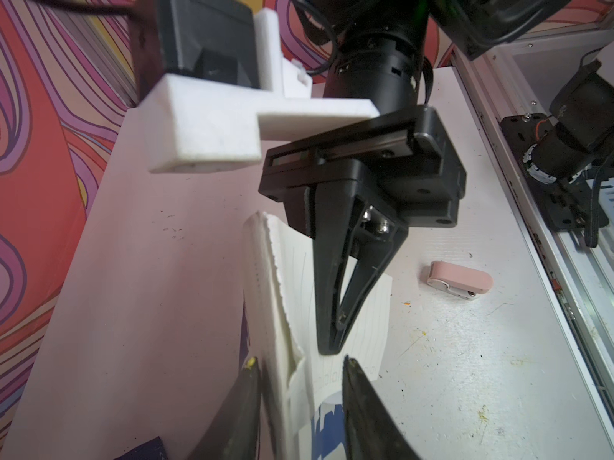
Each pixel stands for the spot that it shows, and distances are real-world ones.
Query: Please determine how far apart point (10,96) and point (480,25) are.
Result: 586 millimetres
Query: How far apart, point to point, are point (118,418) and point (493,210)?
Result: 578 millimetres
Query: Can you see whether point (118,418) or point (442,204) is farther from the camera?
Result: point (118,418)
Query: Which is the far one, point (480,25) or point (10,96)?
Result: point (10,96)
Query: Which is more close to camera, point (493,210) or point (192,401)?
Result: point (192,401)
Query: Say the depth of point (124,242).
Result: 430 millimetres
